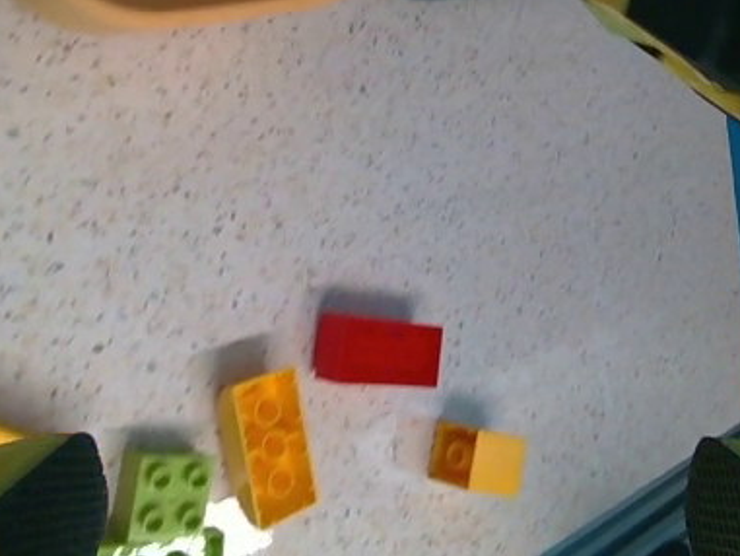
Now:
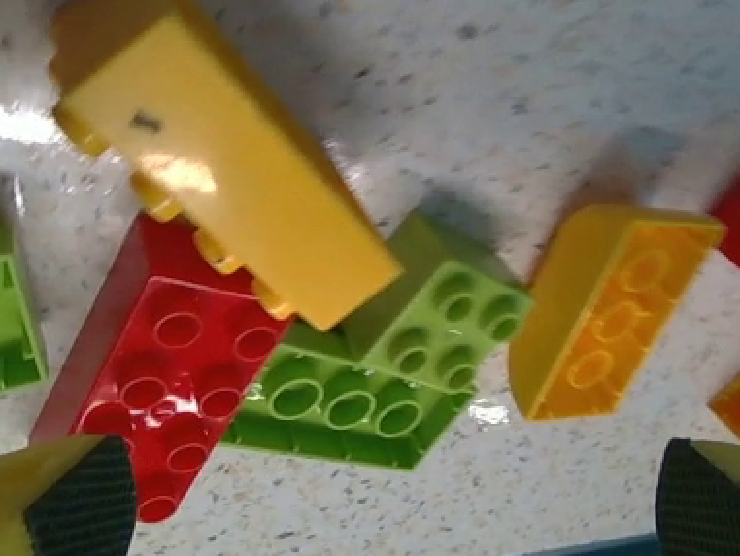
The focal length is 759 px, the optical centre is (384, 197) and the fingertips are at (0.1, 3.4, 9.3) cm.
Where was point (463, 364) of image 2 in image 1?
[190, 512]
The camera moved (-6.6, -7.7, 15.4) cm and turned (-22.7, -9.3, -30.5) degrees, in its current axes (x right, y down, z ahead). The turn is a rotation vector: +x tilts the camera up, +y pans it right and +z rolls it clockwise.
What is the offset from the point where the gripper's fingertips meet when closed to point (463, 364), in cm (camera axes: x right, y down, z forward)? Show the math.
Same point in image 1: (190, 512)
Lens distortion: small
Without the rotation = (190, 512) rotated by (22.7, 9.3, 30.5) degrees = (275, 106)
Parallax in y = 106 - 364 = -258 px
Pixels from centre = 106 - 197 = -91 px
Depth = (focal length · move down - pixels from centre · move ahead) / parallax = (759 · (-7.7) - (-91) · 15.4) / (-258) = (-5844.3 - (-1401.4)) / (-258) = -4442.9 / (-258) = 17.2 cm
Right of the camera = (x - centre x) · depth / focal length = (463 - 384) · 17.2 / 759 = 1.8 cm
Down from the camera = (y - centre y) · depth / focal length = (364 - 197) · 17.2 / 759 = 3.8 cm
From the fingertips = (right, down, depth) - fingertips = (1.8, 3.8, 17.2) - (0.1, 3.4, 9.3) = (1.7, 0.4, 7.9) cm
Between the fingers? no
